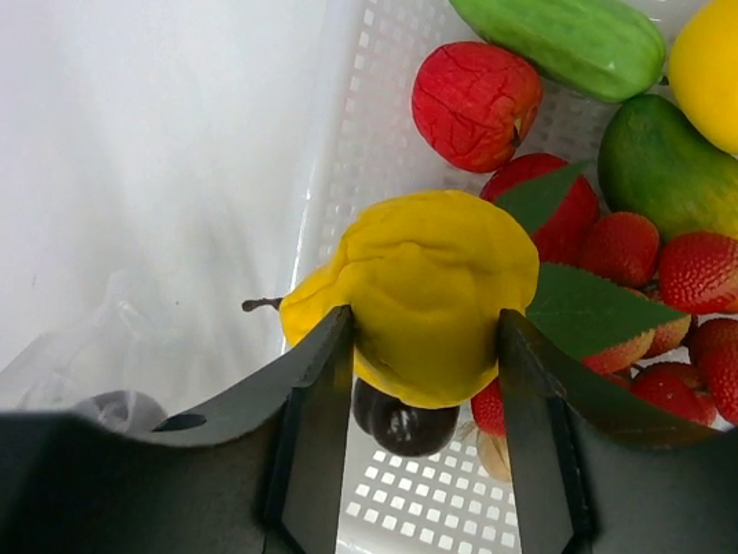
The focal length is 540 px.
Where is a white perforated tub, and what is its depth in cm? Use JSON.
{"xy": [331, 163], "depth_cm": 25.7}
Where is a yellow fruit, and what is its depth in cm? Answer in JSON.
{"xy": [427, 287], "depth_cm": 13.9}
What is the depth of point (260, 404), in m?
0.08
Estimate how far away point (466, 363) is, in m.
0.14
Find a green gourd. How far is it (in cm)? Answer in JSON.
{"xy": [552, 22], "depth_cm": 27.0}
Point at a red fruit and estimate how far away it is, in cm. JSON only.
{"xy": [477, 106], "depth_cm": 26.7}
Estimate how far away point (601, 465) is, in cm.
6.0
